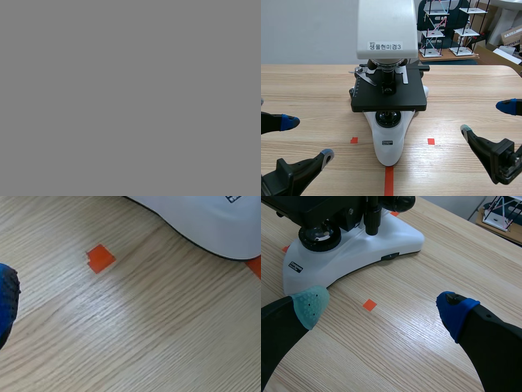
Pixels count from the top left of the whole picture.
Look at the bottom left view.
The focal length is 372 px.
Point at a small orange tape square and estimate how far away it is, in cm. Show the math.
Location: (101, 257)
Edge pixels: (90, 265), (108, 251)
Size in the image = sqrt((108 - 90)**2 + (265 - 251)**2) = 23 px
Real size ~ 1.9 cm
Depth = focal length * real size / size in the image = 372 * 1.9 / 23 = 30.7 cm
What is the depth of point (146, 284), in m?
0.287
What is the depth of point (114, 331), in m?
0.273
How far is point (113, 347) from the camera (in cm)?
26.8
